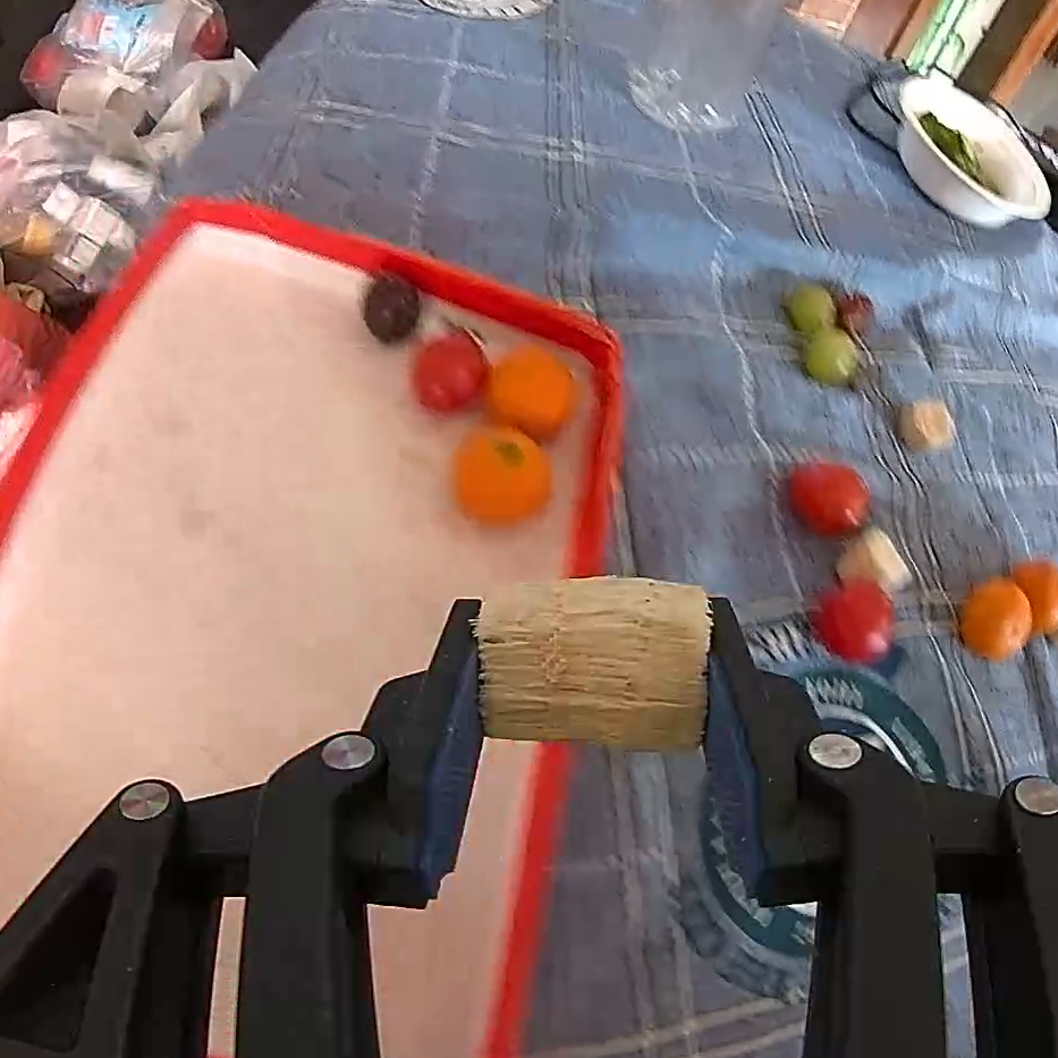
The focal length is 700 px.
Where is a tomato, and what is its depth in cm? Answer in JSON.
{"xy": [828, 494], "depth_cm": 28.0}
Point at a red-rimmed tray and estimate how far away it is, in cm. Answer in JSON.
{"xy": [223, 535], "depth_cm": 22.0}
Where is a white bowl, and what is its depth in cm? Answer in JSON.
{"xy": [1010, 193], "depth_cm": 47.8}
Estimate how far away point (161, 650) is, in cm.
19.3
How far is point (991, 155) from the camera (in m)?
0.494
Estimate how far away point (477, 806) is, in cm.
20.2
